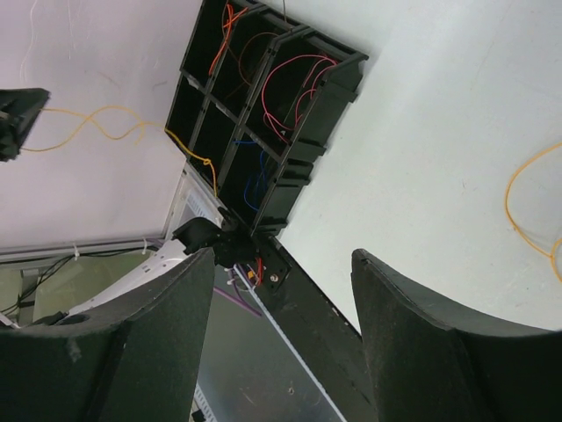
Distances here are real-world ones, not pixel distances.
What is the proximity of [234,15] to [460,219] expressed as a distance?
0.474m

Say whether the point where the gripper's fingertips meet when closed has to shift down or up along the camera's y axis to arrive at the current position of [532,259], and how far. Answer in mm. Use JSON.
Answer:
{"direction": "down", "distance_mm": 32}

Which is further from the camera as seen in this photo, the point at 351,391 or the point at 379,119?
the point at 351,391

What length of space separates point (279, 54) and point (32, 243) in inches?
26.03

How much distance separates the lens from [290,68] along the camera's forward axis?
1.746 ft

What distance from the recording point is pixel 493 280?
0.378 metres

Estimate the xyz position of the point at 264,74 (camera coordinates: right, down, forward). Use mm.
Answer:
(-30, -207, 512)

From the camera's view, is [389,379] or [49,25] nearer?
[389,379]

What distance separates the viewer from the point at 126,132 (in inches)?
27.86

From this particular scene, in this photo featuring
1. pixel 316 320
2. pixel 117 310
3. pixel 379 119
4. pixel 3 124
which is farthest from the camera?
pixel 316 320

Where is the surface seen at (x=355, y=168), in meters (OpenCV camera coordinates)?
(0.102, -0.065, 0.500)

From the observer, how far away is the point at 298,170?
0.525m

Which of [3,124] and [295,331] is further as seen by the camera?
[295,331]

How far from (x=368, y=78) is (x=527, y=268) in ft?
1.011

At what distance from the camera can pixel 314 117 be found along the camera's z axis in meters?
0.469

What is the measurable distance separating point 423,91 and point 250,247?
0.371 meters

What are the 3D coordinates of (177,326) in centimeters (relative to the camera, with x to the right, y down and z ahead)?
(-3.0, 3.2, 9.7)

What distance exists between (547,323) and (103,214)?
0.831 m

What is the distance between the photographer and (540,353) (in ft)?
0.140

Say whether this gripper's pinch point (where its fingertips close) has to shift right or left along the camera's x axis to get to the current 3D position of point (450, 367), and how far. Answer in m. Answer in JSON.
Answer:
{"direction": "right", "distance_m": 0.030}

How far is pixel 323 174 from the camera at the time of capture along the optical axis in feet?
1.780

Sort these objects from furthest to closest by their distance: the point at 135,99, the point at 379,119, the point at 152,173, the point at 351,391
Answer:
the point at 152,173
the point at 135,99
the point at 351,391
the point at 379,119

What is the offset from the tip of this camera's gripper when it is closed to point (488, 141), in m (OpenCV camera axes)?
(0.227, -0.096, 0.227)

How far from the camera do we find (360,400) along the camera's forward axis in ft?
1.648

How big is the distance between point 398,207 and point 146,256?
71.8 centimetres

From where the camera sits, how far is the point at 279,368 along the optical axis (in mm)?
624

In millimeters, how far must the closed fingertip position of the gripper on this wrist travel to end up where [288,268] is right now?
456
